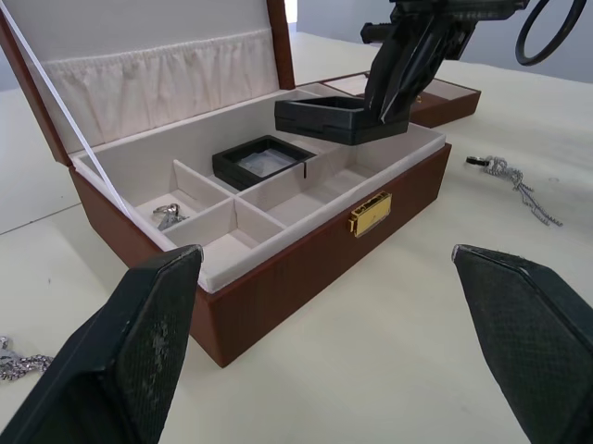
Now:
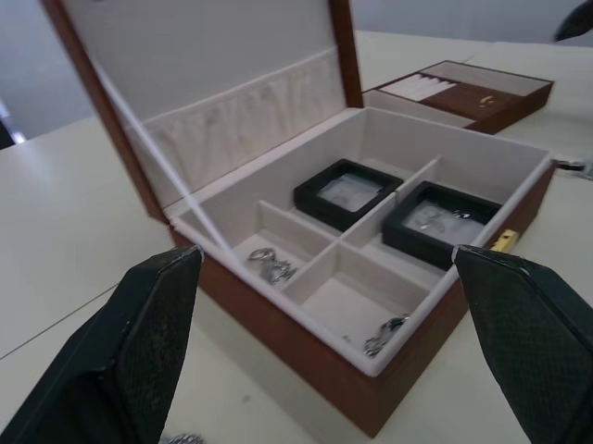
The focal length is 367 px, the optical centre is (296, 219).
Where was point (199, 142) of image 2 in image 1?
[114, 94]
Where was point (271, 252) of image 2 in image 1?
[176, 206]
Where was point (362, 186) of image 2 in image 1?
[280, 159]
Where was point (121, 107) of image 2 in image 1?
[26, 42]
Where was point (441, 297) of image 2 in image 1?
[299, 236]
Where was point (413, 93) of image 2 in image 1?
[353, 89]
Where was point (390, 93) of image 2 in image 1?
[332, 87]
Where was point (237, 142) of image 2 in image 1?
[157, 102]
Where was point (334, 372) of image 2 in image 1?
hidden
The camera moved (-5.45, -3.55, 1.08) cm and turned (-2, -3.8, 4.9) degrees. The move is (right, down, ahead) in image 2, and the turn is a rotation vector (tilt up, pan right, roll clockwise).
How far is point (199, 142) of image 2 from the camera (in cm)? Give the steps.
Match in image 1: (114, 94)
Lens distortion: small
With the camera's turn undone = (114, 94) rotated by (2, 3.8, -4.9) degrees = (131, 98)
Shift in x = 131 − 199 = -68 px
Pixels from centre = 131 − 296 = -165 px
Depth = (focal length × move right − pixels from centre × move ahead) ÷ shift = (367 × (-5.45) − (-165) × 1.08) ÷ (-68) = (-2000.15 − (-178.2)) ÷ (-68) = -1821.95 ÷ (-68) = 26.8 cm
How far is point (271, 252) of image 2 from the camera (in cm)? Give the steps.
Match in image 1: (176, 206)
Lens distortion: small
With the camera's turn undone = (176, 206) rotated by (2, 3.8, -4.9) degrees = (201, 203)
Shift in x = 201 − 271 = -70 px
Pixels from centre = 201 − 296 = -95 px
Depth = (focal length × move right − pixels from centre × move ahead) ÷ shift = (367 × (-5.45) − (-95) × 1.08) ÷ (-70) = (-2000.15 − (-102.6)) ÷ (-70) = -1897.55 ÷ (-70) = 27.1 cm
